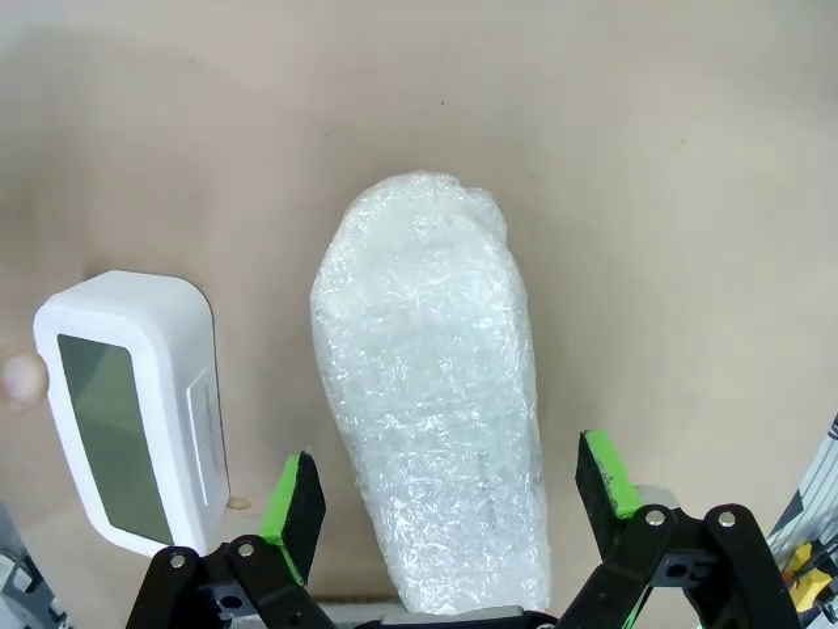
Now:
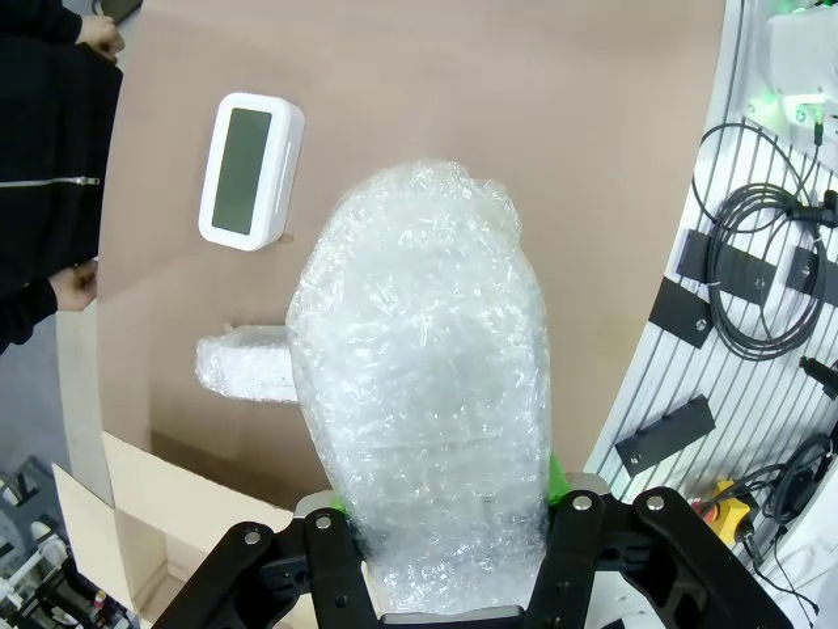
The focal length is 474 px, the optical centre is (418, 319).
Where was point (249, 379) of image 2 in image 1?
out of view
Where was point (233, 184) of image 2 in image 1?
[115, 473]
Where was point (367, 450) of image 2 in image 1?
moved
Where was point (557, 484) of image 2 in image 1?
on the gripper
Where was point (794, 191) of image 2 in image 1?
out of view
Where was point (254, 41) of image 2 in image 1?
[77, 147]
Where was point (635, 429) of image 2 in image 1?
hidden
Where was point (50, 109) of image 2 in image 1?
out of view
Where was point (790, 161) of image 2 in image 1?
out of view
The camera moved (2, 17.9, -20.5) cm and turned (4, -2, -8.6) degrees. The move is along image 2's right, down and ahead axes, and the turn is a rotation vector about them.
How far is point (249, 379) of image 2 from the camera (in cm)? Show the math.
In image 1: out of view, so can't triangulate
Depth ≈ 39.6 cm
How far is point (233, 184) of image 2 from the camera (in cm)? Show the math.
In image 1: (115, 473)
Lens distortion: too large to triangulate
Depth ≈ 38.2 cm
